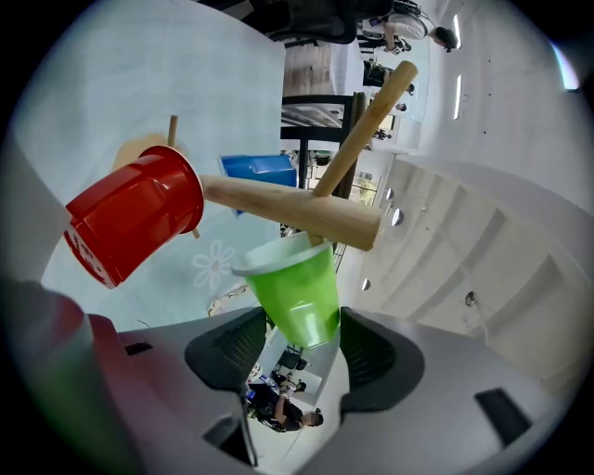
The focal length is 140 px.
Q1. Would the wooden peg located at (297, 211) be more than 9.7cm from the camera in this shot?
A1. No

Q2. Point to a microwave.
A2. Not found

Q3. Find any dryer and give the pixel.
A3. Not in view

